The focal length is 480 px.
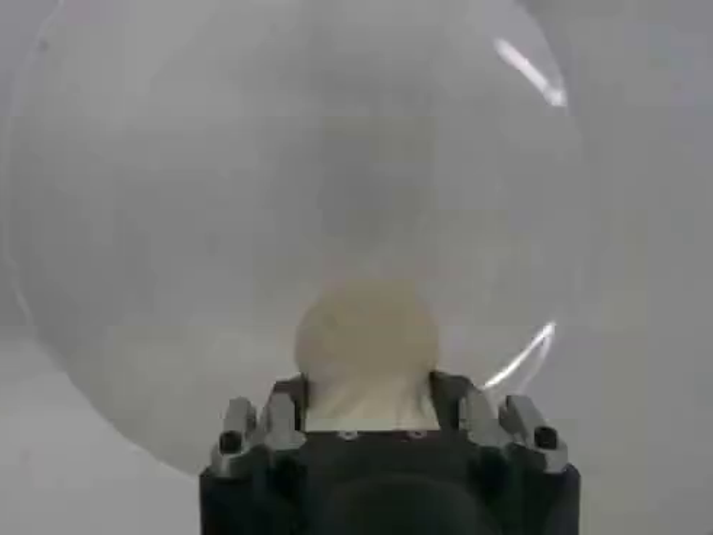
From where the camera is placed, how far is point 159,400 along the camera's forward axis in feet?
0.803

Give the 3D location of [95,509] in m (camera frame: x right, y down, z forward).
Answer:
(-0.137, 0.127, 0.242)

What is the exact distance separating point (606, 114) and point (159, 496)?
36.0 centimetres

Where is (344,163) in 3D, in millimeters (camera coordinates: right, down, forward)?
(-7, -58, 267)

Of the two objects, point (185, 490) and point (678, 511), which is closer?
point (185, 490)

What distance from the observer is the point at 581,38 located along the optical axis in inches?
12.17

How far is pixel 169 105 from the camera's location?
0.780 ft

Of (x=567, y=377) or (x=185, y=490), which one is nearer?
(x=185, y=490)

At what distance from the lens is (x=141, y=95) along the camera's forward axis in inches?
9.18

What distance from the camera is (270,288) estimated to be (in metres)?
0.259

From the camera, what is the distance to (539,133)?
0.298 m

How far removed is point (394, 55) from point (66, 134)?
176 mm

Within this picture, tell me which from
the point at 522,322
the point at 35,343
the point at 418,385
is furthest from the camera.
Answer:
the point at 522,322

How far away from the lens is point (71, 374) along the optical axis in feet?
0.770

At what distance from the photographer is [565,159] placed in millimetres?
305

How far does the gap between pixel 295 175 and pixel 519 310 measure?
0.164 metres

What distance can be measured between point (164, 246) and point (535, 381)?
9.61 inches

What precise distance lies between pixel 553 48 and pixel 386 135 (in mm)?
128

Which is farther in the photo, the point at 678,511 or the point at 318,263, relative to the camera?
the point at 678,511

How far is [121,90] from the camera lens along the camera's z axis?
230mm

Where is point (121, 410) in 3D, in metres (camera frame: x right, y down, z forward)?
(-0.122, 0.074, 0.240)

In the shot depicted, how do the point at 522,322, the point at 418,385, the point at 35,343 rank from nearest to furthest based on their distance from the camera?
the point at 418,385 → the point at 35,343 → the point at 522,322

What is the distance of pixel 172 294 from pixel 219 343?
0.119 ft
